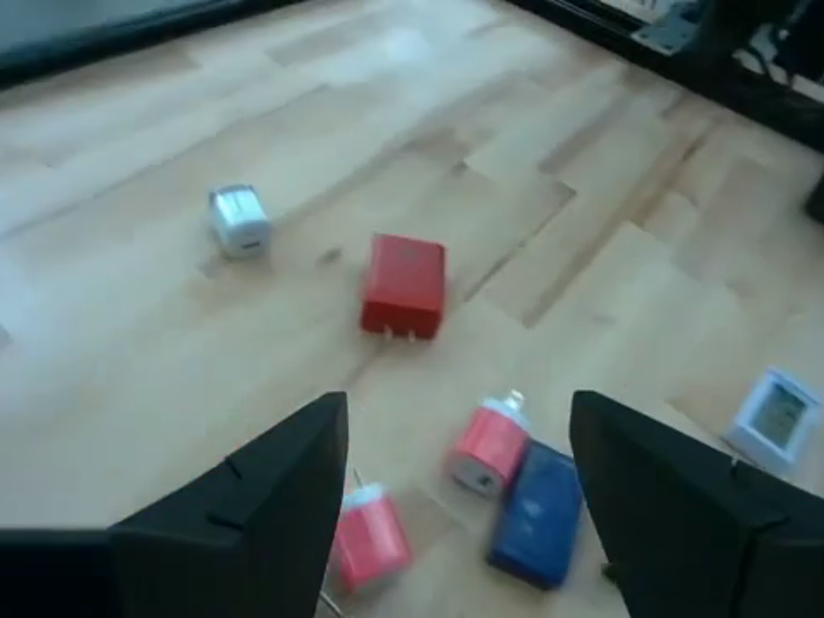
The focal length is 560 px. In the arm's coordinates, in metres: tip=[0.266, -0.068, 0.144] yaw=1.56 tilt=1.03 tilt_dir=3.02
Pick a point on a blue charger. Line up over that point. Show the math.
Blue charger: at (539, 512)
Spot straight below the gripper: (378, 577)
Offset right in the picture ≈ 0.073 m
Offset up in the picture ≈ 0.032 m
Picture right, in the arm's axes = (cos(yaw), sin(yaw)) = (cos(1.56), sin(1.56)) = (0.011, 1.000)
Picture up, in the arm's axes = (-sin(yaw), cos(yaw)) = (-1.000, 0.011)
Move = offset right × picture right + offset up × picture up = 0.073 × (0.011, 1.000) + 0.032 × (-1.000, 0.011) = (-0.031, 0.073) m
Goal = tip + move = (0.266, -0.068) + (-0.031, 0.073) = (0.235, 0.005) m
Length of the move = √((-0.031)² + 0.073²) = 0.079 m
Already lined up (within 0.02 m)? 0.079 ≥ 0.02, so no
